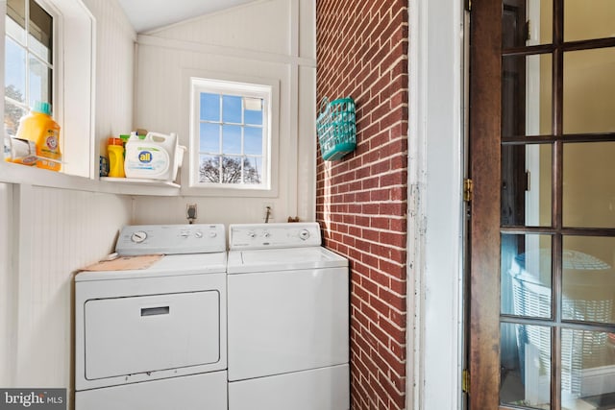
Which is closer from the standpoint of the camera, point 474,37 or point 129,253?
point 474,37

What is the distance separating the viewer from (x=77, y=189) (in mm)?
1261

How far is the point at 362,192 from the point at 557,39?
101 cm

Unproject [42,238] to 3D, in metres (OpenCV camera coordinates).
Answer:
(-1.07, 0.14, 1.06)

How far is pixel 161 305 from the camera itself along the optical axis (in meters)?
1.34

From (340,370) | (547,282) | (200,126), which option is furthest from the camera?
(200,126)

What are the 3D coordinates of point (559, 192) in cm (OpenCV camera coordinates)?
(101, -5, 105)

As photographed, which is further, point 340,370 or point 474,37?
point 340,370

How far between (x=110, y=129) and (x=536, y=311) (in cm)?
243

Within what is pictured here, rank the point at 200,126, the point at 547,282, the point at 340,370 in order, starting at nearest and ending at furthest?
1. the point at 547,282
2. the point at 340,370
3. the point at 200,126

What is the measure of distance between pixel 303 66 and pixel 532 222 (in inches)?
83.6

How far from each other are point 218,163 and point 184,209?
491 millimetres

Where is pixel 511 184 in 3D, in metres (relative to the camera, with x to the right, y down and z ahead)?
(0.88, -0.09, 1.12)

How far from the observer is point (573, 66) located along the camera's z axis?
1050mm

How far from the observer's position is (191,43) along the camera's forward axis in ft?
7.05

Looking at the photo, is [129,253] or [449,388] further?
[129,253]

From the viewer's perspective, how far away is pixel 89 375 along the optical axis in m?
1.26

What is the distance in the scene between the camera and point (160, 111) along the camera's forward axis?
2.11 m

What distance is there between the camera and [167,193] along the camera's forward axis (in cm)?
200

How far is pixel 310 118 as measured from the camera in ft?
8.03

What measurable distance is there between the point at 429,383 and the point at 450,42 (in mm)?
1396

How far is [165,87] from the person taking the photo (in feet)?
6.95

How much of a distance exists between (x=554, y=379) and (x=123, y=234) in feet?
7.82
